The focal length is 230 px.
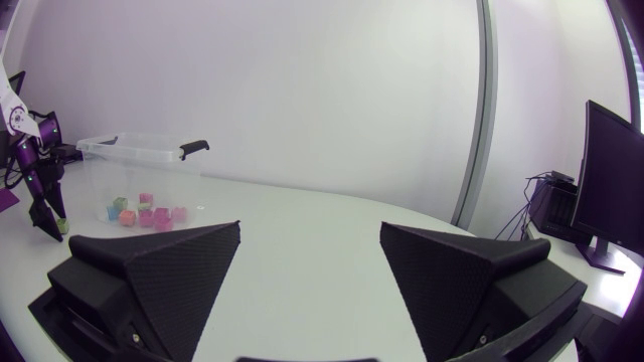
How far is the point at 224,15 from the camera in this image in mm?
651

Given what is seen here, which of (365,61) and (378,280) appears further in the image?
(365,61)

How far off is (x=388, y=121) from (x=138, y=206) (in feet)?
2.567

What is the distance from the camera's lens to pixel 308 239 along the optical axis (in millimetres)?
475

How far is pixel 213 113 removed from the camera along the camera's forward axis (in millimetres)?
739

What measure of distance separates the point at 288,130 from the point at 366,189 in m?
0.359

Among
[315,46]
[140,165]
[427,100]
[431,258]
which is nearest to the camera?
[431,258]

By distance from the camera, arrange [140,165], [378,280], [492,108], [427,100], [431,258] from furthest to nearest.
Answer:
[427,100] → [492,108] → [378,280] → [140,165] → [431,258]

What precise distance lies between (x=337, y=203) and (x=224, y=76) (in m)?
0.577

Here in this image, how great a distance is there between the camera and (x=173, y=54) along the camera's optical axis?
672 mm

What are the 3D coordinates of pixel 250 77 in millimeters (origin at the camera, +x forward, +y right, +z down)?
(718, -214, -313)

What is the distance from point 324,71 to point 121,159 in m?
0.650

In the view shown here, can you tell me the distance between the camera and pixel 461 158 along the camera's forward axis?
0.825 m

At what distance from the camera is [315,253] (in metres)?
0.425

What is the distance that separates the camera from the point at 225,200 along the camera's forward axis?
1.998 ft

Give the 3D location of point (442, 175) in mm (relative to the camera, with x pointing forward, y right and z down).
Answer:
(838, 533, 25)

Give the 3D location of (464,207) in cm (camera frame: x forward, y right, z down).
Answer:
(62.0, 49.2, 12.4)

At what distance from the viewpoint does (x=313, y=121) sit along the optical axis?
0.766 metres

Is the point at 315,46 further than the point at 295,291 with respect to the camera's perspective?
Yes

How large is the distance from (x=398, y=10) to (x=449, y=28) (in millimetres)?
239

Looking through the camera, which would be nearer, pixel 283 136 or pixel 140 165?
pixel 140 165

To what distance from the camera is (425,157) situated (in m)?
0.817

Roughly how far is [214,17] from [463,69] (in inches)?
39.39
